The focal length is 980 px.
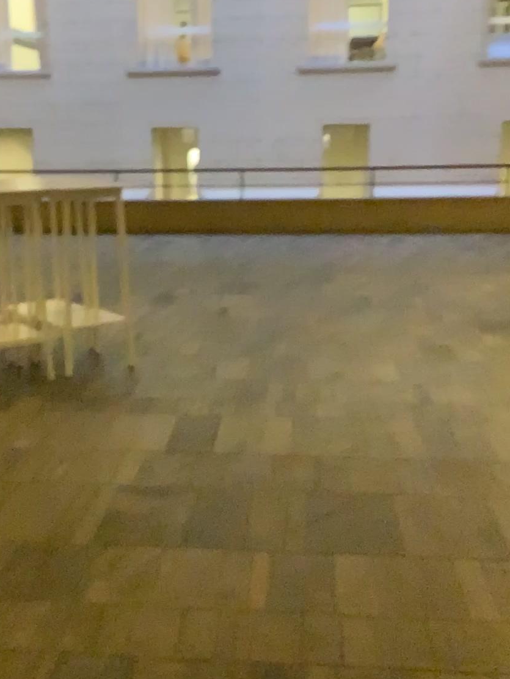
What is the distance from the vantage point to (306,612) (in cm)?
318

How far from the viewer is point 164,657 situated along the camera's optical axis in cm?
289

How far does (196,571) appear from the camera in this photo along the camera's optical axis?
136 inches

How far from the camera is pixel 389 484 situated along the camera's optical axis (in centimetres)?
424

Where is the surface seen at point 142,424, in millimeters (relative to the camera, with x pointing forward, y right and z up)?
(4828, -558, -423)

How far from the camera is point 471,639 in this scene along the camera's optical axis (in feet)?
9.91

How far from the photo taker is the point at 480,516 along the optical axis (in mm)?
3921

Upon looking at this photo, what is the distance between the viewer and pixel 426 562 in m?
3.53

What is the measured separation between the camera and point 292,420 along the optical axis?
16.2ft

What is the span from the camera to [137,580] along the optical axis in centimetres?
337
